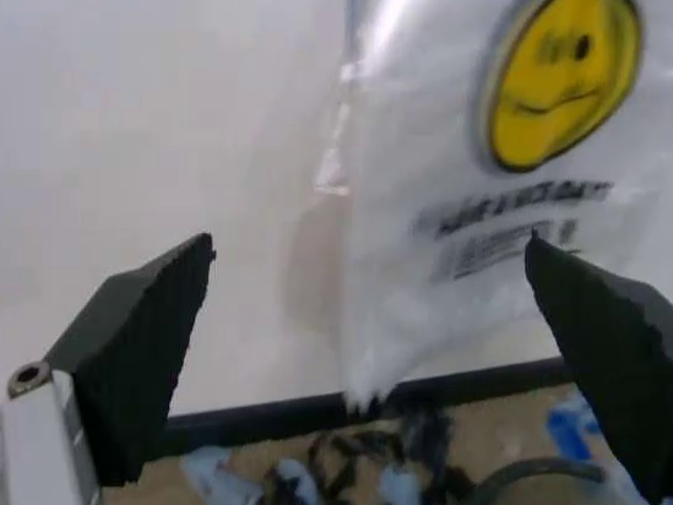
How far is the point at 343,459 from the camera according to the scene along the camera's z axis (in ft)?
1.64

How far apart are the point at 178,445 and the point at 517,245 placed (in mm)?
399

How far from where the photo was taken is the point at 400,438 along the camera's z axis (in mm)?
526

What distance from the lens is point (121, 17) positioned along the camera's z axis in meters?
0.24

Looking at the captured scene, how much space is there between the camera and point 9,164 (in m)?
0.26

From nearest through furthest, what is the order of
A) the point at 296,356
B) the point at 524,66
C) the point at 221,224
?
the point at 524,66 → the point at 221,224 → the point at 296,356

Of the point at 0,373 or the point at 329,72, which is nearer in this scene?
the point at 329,72

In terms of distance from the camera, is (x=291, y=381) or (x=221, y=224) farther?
(x=291, y=381)

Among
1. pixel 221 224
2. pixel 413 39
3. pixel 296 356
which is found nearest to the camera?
pixel 413 39

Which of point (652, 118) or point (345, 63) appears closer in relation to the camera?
point (345, 63)

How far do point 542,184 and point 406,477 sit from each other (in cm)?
31.0

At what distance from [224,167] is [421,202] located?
15.0cm

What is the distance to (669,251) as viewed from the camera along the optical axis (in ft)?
1.83

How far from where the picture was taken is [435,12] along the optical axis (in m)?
0.22

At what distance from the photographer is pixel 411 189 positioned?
26.6 cm

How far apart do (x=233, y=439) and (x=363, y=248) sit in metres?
0.31

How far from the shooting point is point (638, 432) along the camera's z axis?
8.5 cm

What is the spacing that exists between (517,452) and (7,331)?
0.60 meters

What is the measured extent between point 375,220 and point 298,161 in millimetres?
93

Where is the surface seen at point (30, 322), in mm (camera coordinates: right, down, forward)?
(-256, 44, 327)

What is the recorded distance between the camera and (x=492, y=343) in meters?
0.54

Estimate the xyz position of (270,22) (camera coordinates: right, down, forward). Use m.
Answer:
(-0.044, -0.116, 0.265)

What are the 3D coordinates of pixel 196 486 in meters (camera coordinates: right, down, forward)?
(-0.157, 0.197, 0.447)
